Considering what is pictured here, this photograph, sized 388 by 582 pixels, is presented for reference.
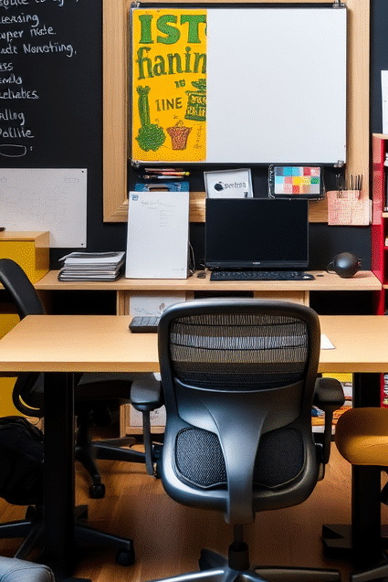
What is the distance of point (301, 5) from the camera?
5.06m

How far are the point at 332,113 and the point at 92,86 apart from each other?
3.94ft

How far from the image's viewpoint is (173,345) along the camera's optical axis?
2.93m

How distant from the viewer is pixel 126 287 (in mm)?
4710

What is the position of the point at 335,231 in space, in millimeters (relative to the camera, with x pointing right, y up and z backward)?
(695, 293, -5164)

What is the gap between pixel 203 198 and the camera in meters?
5.16

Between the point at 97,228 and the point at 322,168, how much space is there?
1158mm

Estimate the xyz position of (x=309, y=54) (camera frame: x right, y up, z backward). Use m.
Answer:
(0.56, 1.15, -5.03)

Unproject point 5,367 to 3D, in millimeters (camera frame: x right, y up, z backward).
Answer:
(-568, -227, -3251)

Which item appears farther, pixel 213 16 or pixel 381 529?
pixel 213 16

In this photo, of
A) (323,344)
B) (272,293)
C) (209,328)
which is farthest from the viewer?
(272,293)

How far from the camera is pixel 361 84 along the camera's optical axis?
16.6ft

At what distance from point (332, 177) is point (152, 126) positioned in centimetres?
92

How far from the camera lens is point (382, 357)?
3.33 meters

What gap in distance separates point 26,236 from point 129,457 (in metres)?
1.21

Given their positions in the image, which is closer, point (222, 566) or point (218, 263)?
point (222, 566)

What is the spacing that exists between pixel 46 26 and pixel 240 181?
1.24 metres

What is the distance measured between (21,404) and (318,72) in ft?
7.43

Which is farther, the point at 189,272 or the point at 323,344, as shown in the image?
the point at 189,272

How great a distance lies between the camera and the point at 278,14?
16.4ft

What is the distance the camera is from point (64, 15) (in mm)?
5127

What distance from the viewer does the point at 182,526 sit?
12.9 ft

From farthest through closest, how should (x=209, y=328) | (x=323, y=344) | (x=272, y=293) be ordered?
(x=272, y=293), (x=323, y=344), (x=209, y=328)
